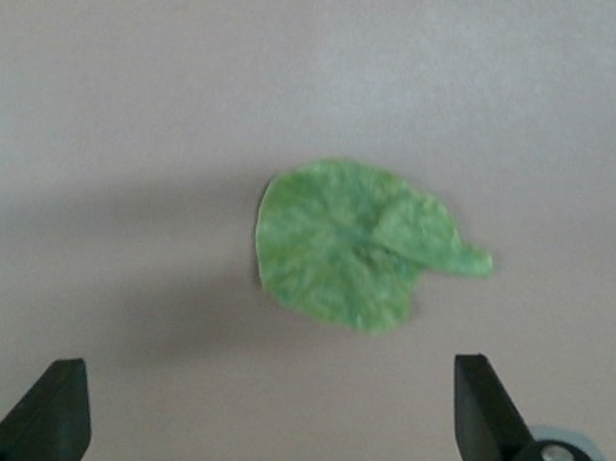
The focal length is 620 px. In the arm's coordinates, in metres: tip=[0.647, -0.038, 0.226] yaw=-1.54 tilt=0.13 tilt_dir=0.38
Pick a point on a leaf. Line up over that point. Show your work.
Leaf: at (348, 236)
Where the gripper would land: (310, 237)
Gap right in the picture: about 0.023 m
Gap up in the picture: about 0.000 m
Picture right, in the arm's axes = (cos(yaw), sin(yaw)) = (cos(-1.54), sin(-1.54)) = (0.031, -1.000)
Picture up, in the arm's axes = (-sin(yaw), cos(yaw)) = (1.000, 0.031)
Move = gap right * picture right + gap up * picture up = 0.023 * (0.031, -1.000) + 0.000 * (1.000, 0.031) = (0.001, -0.023) m
Goal = tip + move = (0.647, -0.038) + (0.001, -0.023) = (0.648, -0.061) m
Length of the move = sqrt(0.001^2 + (-0.023)^2) = 0.023 m
Lined up to begin with (within 0.02 m)? 0.023 >= 0.02, so no
